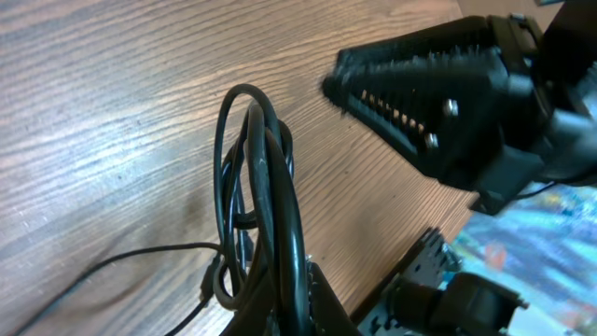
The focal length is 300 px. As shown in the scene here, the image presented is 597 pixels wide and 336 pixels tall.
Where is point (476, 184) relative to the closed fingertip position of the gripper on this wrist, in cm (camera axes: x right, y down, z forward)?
(8.8, -2.6, 5.3)

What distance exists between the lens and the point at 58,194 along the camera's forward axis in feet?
0.88

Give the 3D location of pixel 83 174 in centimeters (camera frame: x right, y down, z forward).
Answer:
(-20.1, 0.5, 27.9)

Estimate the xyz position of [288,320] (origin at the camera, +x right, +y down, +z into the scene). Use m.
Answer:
(-0.002, 0.034, 0.067)

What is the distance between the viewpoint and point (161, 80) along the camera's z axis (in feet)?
1.07

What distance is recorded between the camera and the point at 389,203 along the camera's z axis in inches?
18.97

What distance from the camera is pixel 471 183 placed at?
0.15m

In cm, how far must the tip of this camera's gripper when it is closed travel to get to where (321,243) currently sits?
31.8

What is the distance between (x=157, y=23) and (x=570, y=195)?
2.997ft

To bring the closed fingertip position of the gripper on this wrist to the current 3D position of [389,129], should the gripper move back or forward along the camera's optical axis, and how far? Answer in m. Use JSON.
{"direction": "forward", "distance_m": 0.065}

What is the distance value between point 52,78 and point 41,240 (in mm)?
145

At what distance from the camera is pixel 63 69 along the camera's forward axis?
0.28 metres

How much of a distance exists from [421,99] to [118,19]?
1.050 ft

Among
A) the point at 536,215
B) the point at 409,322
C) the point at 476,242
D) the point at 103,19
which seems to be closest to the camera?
the point at 103,19

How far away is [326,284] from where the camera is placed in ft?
0.25

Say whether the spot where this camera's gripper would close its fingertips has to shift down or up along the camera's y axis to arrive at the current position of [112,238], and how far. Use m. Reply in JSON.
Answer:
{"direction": "down", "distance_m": 0.033}

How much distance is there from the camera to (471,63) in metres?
0.13

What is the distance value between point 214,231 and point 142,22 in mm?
238

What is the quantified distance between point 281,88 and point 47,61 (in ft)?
0.80

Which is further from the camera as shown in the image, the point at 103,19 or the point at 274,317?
the point at 103,19

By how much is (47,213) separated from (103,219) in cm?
4.2

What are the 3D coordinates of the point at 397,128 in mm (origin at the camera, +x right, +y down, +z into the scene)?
(52, -21, 160)

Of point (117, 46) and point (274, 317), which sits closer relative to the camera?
point (274, 317)

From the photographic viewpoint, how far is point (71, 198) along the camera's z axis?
0.893 ft

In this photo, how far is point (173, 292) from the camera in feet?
1.00

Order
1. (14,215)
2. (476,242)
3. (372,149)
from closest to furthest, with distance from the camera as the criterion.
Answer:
(14,215) < (372,149) < (476,242)

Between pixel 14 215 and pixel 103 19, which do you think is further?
pixel 103 19
